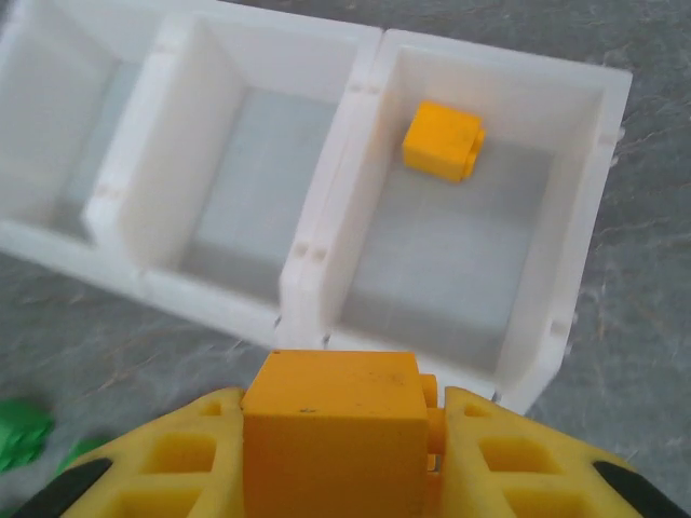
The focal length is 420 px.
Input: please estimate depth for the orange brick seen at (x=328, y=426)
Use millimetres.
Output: 73 mm
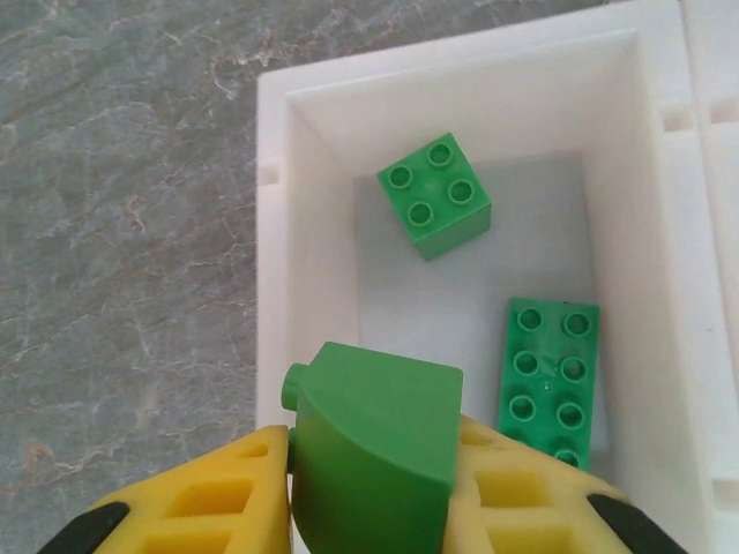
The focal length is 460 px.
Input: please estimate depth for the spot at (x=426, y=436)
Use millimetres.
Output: 67 mm
